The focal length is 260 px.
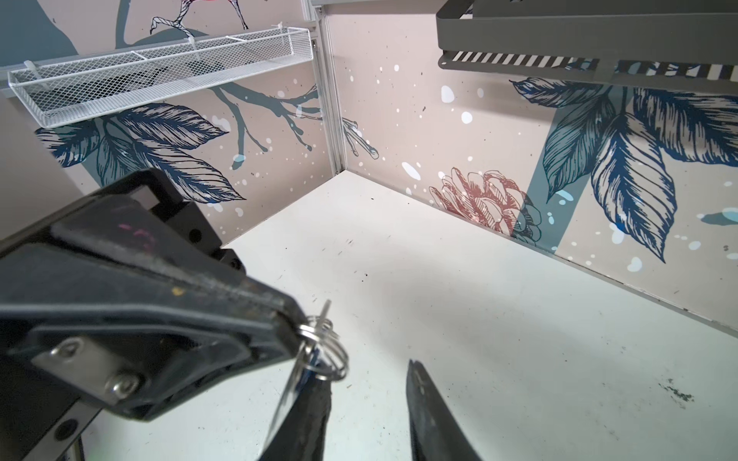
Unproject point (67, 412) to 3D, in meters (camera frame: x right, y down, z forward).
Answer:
(-0.103, 0.059, 0.088)

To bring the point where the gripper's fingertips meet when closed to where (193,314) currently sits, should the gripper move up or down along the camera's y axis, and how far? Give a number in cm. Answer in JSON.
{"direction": "up", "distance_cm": 3.0}

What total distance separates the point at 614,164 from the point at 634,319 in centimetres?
23.4

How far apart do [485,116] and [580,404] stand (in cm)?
46.0

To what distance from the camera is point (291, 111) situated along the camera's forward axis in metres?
0.699

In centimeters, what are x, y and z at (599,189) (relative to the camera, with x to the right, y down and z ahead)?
(40.0, -6.0, 44.8)

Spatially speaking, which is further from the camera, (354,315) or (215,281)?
(354,315)

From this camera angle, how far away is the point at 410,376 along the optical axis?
89mm

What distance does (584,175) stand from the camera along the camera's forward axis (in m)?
0.453

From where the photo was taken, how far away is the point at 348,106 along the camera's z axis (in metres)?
0.740

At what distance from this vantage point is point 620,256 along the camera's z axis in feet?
1.545

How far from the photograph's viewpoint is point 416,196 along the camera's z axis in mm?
732

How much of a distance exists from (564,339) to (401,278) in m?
0.269

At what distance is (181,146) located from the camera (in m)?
0.546

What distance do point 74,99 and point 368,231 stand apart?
0.528 metres

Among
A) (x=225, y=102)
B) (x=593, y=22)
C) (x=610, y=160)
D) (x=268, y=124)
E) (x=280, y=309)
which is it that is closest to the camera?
(x=280, y=309)

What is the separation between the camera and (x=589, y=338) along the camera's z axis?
397 millimetres

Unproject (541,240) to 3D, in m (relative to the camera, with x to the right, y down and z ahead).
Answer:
(0.369, 0.028, 0.552)

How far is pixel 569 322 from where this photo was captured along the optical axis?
41.9 cm

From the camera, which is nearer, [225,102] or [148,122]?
[148,122]

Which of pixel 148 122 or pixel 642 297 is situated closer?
pixel 642 297

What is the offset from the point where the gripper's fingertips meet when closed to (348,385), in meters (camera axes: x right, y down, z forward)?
(-0.027, 0.167, 0.284)

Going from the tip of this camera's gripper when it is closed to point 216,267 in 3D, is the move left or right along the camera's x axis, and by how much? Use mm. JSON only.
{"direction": "left", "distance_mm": 41}

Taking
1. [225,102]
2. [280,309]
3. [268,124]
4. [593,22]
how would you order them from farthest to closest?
1. [268,124]
2. [225,102]
3. [593,22]
4. [280,309]

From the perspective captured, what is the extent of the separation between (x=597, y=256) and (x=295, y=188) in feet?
2.441

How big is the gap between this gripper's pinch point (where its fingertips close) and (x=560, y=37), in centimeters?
35.5

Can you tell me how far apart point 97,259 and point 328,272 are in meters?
0.470
